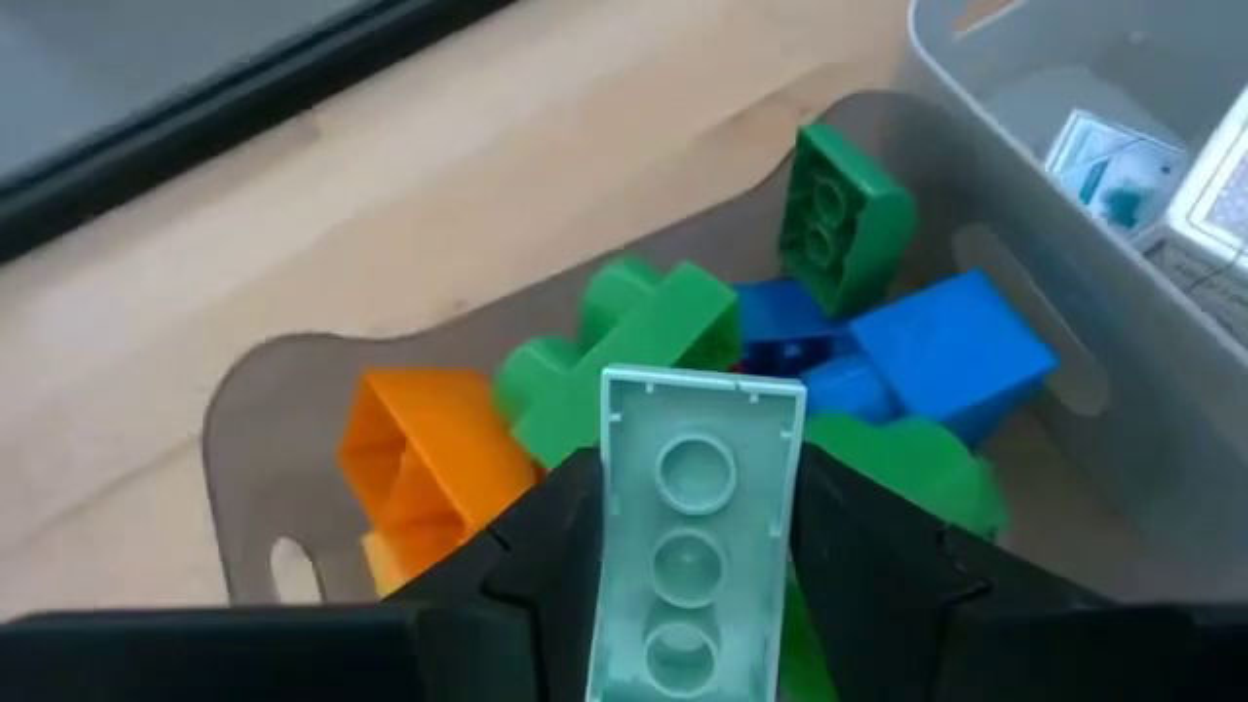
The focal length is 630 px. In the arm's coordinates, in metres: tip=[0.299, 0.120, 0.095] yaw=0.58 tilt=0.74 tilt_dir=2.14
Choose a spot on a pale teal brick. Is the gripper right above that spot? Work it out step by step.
Pale teal brick: at (695, 527)
Going straight down, the gripper lands at: (687, 468)
Offset right in the picture: about 0.001 m
Offset up in the picture: about -0.011 m
Picture right, in the arm's axes = (cos(yaw), sin(yaw)) = (cos(0.58), sin(0.58)) = (0.836, 0.548)
Picture up, in the arm's axes = (-sin(yaw), cos(yaw)) = (-0.548, 0.836)
Move = offset right * picture right + offset up * picture up = 0.001 * (0.836, 0.548) + (-0.011) * (-0.548, 0.836) = (0.007, -0.009) m
Target = tip + move = (0.299, 0.120) + (0.007, -0.009) = (0.306, 0.111) m
Distance to move = sqrt(0.007^2 + (-0.009)^2) = 0.011 m
Lined up (within 0.02 m)? 0.011 < 0.02, so yes
